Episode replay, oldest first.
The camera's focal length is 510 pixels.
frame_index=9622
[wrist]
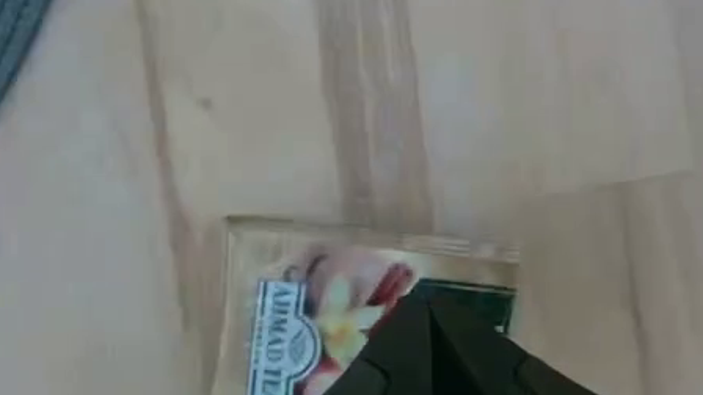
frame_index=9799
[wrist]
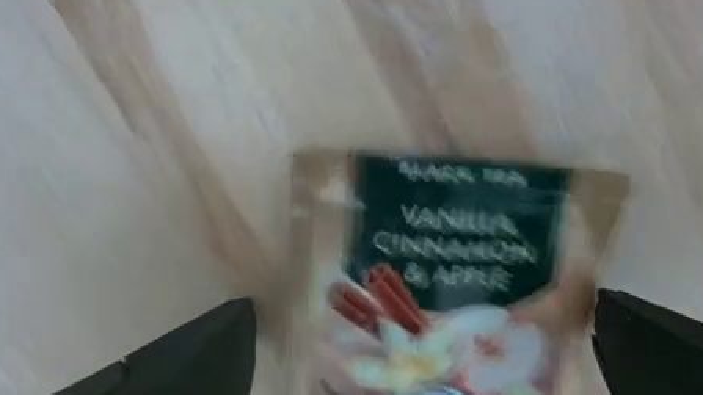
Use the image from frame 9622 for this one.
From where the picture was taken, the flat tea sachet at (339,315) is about 131 millimeters away.
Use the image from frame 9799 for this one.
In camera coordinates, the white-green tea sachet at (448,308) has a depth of 98 millimeters.
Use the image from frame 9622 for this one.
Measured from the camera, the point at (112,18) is 138 millimeters away.
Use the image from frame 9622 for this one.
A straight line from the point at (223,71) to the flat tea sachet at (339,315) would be 71 millimeters long.
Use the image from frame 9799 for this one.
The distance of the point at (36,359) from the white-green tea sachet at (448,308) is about 83 millimeters.
